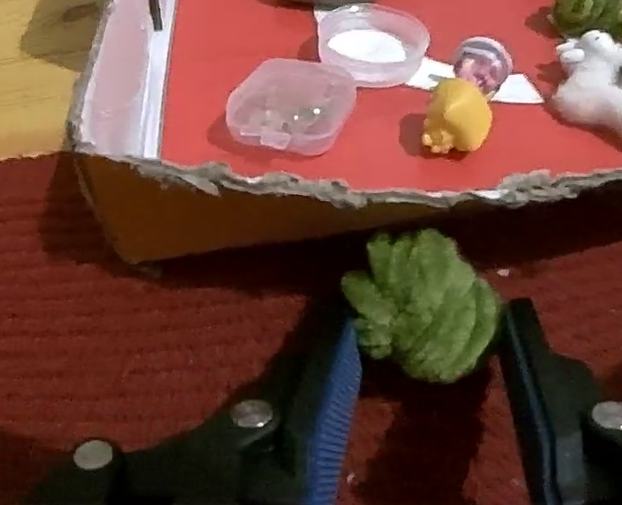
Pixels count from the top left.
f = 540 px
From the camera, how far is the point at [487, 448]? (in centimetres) 12.0 centimeters or so.
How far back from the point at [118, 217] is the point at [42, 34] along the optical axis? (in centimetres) About 9.4 centimeters.
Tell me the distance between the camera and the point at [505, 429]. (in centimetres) Estimated at 12.2 centimeters.
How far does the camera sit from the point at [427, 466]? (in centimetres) Looks like 11.8 centimeters.
